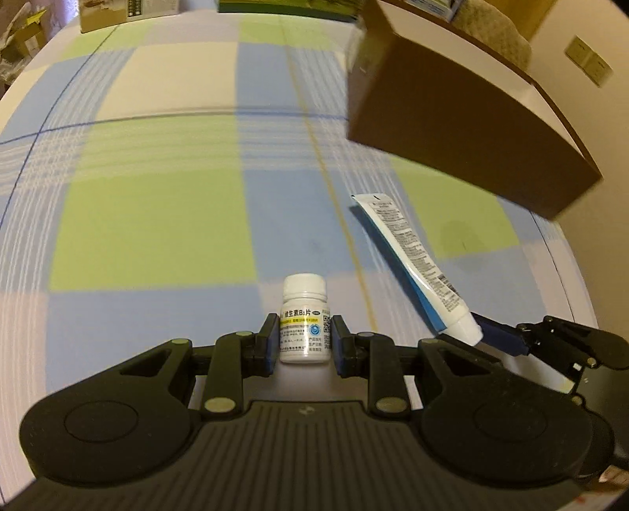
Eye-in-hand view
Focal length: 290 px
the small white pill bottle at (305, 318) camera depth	14.3 centimeters
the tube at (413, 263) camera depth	19.9 centimeters
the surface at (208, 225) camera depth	19.3 centimeters
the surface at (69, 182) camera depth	17.6 centimeters
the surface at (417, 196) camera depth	26.1 centimeters
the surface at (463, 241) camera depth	24.9 centimeters
